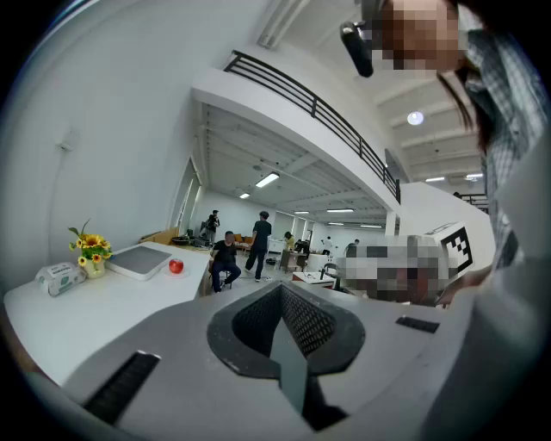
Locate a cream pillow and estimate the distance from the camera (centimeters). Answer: This image doesn't seem to have a cream pillow in it.
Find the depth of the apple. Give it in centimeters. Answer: approx. 55 cm
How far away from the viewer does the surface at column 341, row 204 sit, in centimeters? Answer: approx. 462 cm
